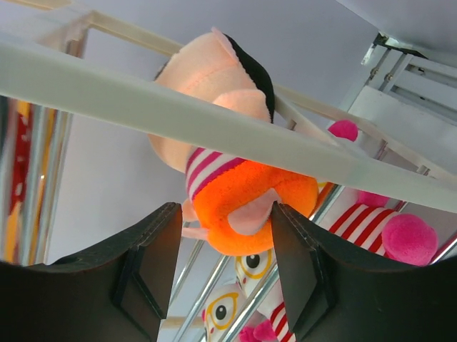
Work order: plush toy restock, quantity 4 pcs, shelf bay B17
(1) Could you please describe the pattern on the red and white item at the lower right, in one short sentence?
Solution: It has red and white stripes.
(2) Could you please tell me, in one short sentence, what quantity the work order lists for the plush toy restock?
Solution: The work order lists a quantity of 4 pcs.
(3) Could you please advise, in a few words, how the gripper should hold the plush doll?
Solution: Gently, around its soft body
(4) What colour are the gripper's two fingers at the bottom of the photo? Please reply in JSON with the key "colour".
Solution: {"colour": "black"}
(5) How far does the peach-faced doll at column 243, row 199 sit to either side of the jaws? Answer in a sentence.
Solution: The sideways correction needed to align the end effector with the peach-faced doll at column 243, row 199 is 12 millimeters right.
